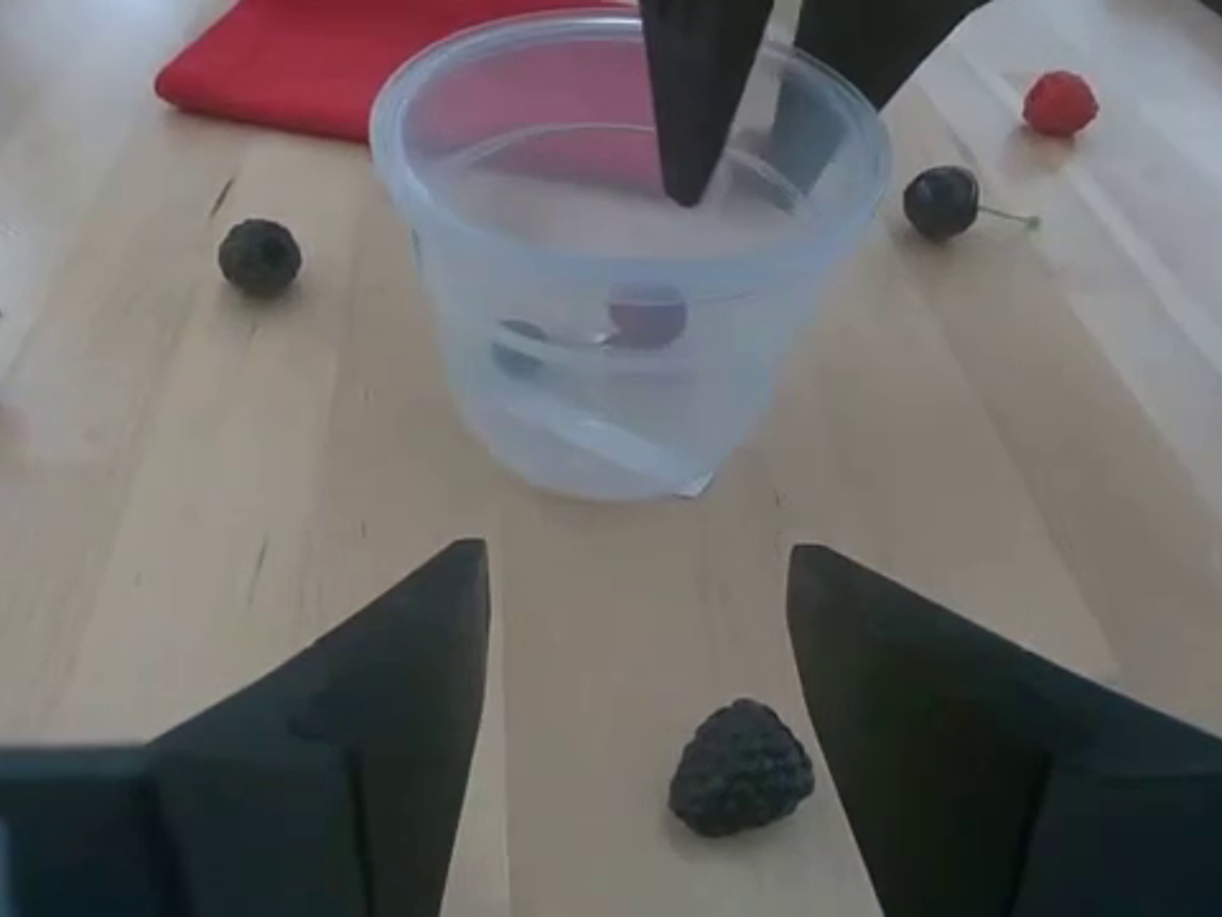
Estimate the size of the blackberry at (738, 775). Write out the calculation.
Physical size ≈ 2.7 cm
Opposite edges: (688, 826), (785, 729)
Apparent size = √((785 − 688)² + (826 − 729)²) = 137 px
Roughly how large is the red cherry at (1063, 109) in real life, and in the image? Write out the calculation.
Physical size ≈ 2.7 cm
Opposite edges: (1037, 83), (1082, 128)
Apparent size = √((1082 − 1037)² + (128 − 83)²) = 64 px
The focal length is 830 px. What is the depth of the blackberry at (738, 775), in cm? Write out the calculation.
Distance from the camera = focal length × physical size ÷ apparent size = 830 × 2.7 ÷ 137 = 16.4 cm
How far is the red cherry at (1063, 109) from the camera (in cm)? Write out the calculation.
Distance from the camera = focal length × physical size ÷ apparent size = 830 × 2.7 ÷ 64 = 35.0 cm
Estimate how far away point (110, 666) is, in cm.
18.5
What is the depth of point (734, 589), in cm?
20.2
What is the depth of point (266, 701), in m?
0.066
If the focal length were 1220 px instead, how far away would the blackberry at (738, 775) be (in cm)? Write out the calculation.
Distance from the camera = focal length × physical size ÷ apparent size = 1220 × 2.7 ÷ 137 = 24.0 cm
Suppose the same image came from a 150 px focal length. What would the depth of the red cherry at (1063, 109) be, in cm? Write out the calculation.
Distance from the camera = focal length × physical size ÷ apparent size = 150 × 2.7 ÷ 64 = 6.3 cm
